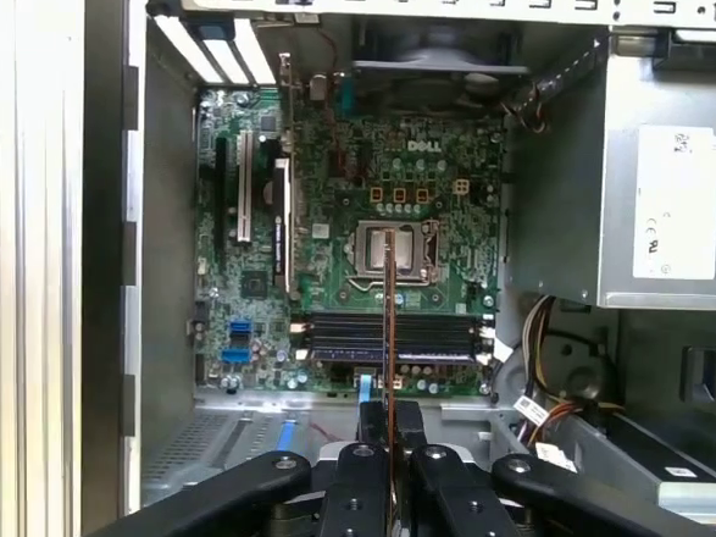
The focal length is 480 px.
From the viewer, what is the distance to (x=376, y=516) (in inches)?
3.45

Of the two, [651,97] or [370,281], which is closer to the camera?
[651,97]

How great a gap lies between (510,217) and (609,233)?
0.476 ft

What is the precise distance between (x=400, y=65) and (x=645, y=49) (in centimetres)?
12.4

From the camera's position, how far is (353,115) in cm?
38.6

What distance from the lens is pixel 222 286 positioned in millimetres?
390

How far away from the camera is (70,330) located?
40.2cm

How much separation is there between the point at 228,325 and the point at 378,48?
242 millimetres

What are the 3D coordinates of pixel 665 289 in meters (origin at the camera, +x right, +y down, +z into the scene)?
(0.161, 0.011, 0.252)

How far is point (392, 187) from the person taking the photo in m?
0.390

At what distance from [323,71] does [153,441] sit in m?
0.274

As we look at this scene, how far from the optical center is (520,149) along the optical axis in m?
0.377

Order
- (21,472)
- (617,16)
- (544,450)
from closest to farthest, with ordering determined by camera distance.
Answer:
(617,16)
(544,450)
(21,472)

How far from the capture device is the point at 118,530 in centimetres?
8.1

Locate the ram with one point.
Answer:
(388, 321)

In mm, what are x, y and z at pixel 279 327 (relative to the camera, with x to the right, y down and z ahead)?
(-64, 48, 393)

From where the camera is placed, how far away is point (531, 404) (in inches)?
14.69

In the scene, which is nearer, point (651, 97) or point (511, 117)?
point (651, 97)
